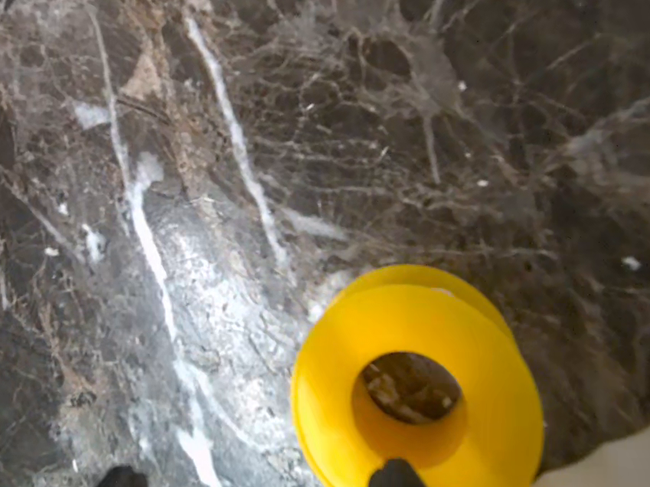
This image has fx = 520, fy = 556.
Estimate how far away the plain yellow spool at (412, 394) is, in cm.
11.6
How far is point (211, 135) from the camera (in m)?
0.165
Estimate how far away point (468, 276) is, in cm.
14.1
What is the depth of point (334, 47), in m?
0.151
